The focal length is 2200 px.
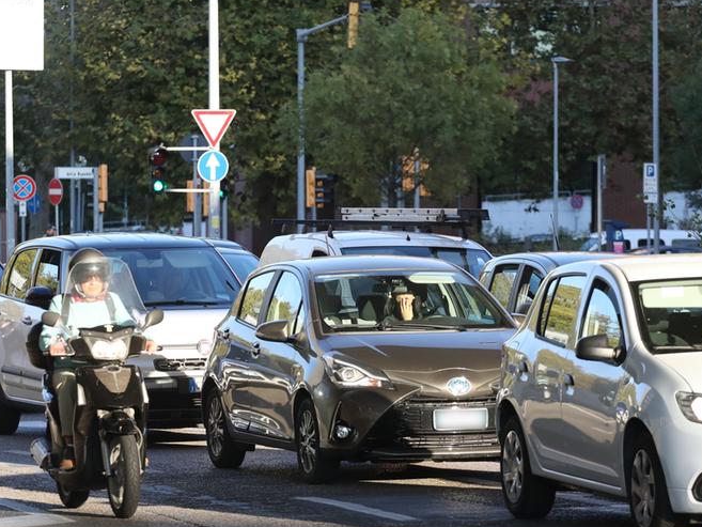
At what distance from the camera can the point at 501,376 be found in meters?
13.1

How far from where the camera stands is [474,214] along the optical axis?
24950mm

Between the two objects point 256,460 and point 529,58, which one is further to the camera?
point 529,58

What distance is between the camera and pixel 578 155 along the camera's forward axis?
6969 centimetres

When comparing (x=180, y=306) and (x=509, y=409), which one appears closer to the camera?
(x=509, y=409)

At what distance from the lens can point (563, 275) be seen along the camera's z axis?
1271 cm

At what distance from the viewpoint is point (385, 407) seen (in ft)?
46.1

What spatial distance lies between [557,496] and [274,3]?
131 ft

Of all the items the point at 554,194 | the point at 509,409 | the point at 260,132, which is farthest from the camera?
the point at 554,194

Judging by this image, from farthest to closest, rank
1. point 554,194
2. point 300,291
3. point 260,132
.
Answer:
point 554,194, point 260,132, point 300,291

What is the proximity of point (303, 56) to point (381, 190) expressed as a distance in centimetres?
871

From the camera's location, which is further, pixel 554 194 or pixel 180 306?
pixel 554 194

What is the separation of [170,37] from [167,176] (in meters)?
3.34

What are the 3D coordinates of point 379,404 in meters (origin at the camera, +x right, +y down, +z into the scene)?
(0.18, 0.90, 14.04)

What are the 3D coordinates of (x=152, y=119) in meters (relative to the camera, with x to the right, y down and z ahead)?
(-4.75, -3.45, 52.45)

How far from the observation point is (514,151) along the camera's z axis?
70076mm

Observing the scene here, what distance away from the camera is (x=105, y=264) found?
12.9 m

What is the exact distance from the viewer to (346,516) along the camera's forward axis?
41.4 feet

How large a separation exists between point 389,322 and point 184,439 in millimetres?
4504

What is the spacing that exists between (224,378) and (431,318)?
68.3 inches

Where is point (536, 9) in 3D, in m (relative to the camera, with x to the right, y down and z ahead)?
(5.62, -7.68, 66.61)

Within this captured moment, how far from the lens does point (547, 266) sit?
59.7ft

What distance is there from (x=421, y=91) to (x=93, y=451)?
102ft
